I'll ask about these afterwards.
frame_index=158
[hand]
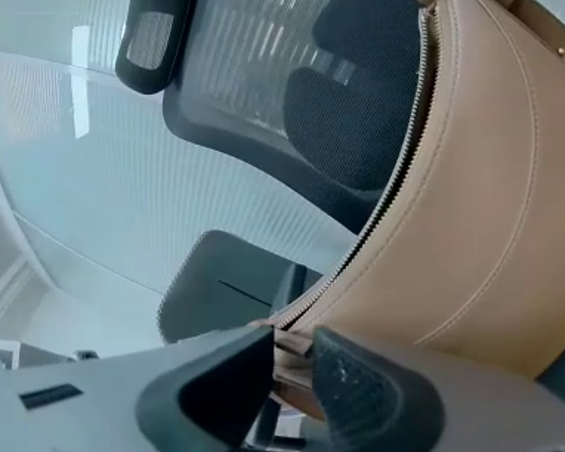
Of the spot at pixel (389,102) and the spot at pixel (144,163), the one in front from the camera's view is the spot at pixel (389,102).
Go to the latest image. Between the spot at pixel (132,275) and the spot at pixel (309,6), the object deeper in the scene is the spot at pixel (132,275).
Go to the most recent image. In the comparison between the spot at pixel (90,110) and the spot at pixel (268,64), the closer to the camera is the spot at pixel (268,64).
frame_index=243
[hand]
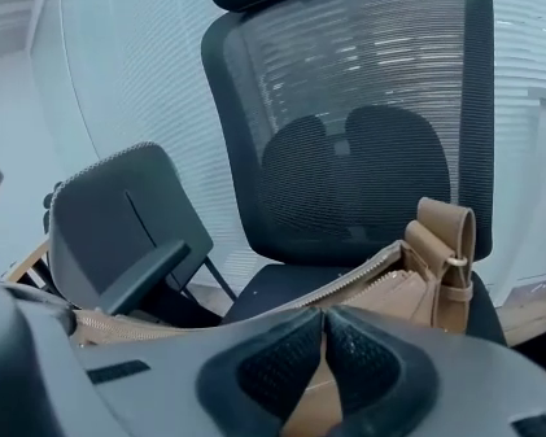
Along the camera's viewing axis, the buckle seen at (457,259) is 0.09 m out.
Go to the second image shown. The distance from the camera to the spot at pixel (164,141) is 0.69 m.
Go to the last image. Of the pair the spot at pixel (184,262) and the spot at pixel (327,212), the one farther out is the spot at pixel (184,262).
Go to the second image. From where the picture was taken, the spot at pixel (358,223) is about 0.31 m away.
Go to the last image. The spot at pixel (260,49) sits 0.29 m from the camera.
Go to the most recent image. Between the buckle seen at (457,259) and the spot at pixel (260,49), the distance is 0.41 m.
